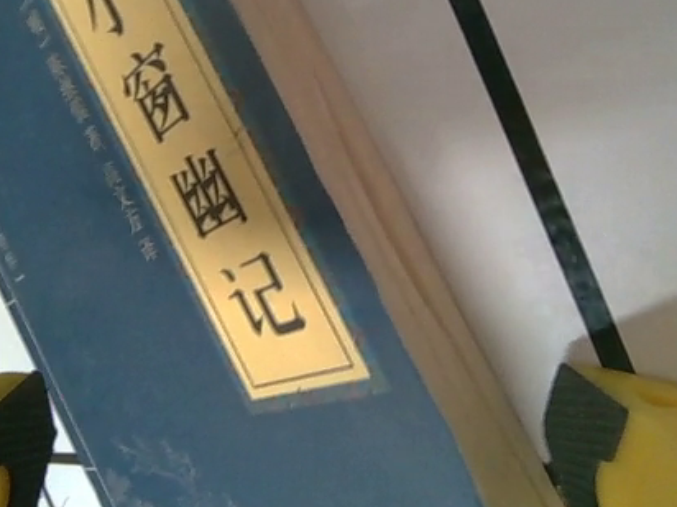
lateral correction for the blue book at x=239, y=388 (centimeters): left: 1.1
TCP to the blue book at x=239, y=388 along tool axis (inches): 0.8
